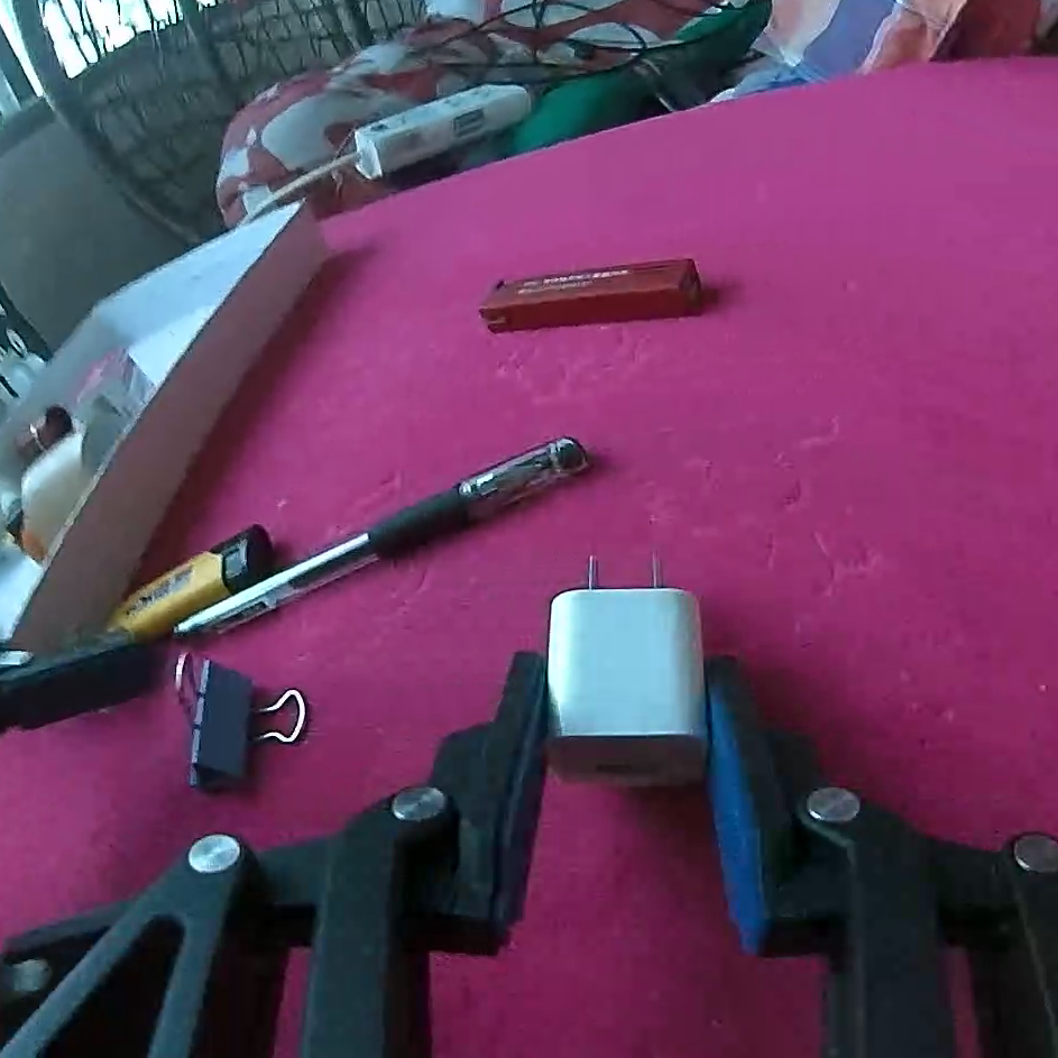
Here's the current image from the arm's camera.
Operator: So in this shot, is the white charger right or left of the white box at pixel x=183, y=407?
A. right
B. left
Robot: A
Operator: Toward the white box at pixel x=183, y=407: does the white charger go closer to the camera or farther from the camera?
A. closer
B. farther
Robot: B
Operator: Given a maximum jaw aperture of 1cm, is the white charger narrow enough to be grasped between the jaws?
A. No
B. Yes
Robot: A
